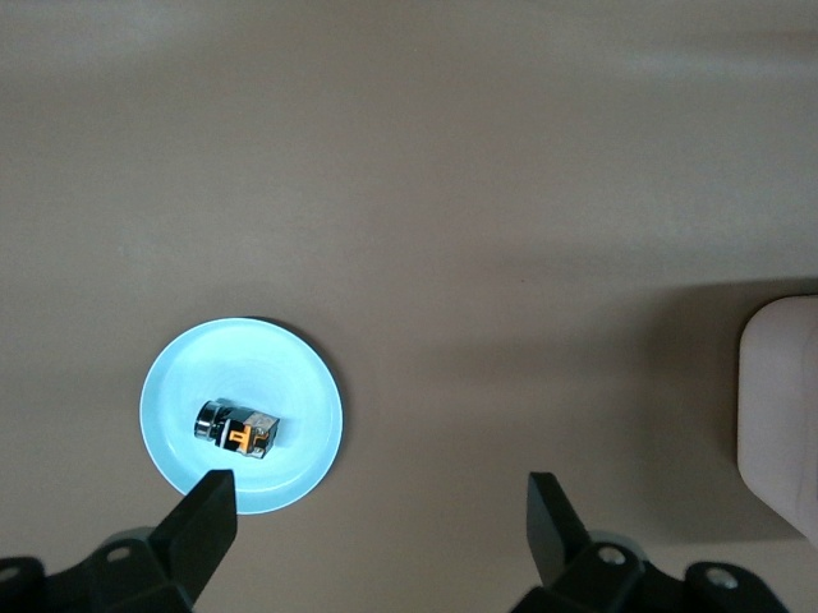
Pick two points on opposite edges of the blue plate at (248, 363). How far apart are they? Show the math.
Actual span ~ 18.3 cm
Opposite edges: (146, 379), (337, 447)
Span in the image = sqrt((337 - 146)**2 + (447 - 379)**2) = 203 px
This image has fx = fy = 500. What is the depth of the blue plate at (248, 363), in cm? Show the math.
Depth = focal length * actual span / span in the image = 500 * 18.3 / 203 = 45.1 cm
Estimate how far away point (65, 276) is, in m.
0.449
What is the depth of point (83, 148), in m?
0.436
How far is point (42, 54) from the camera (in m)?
0.427
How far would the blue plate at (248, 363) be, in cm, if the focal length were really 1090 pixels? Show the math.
Depth = focal length * actual span / span in the image = 1090 * 18.3 / 203 = 98.3 cm
